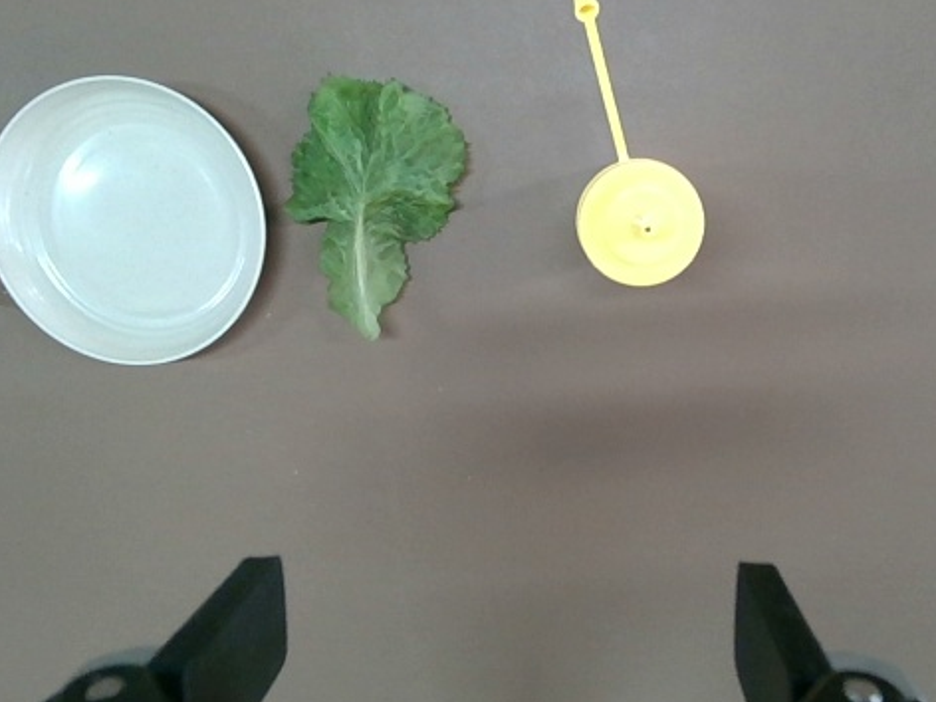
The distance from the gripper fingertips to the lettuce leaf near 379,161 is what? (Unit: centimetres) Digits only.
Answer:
40.5
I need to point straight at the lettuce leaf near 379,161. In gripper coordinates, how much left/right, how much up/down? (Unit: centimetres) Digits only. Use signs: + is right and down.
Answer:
-11.3, -11.3
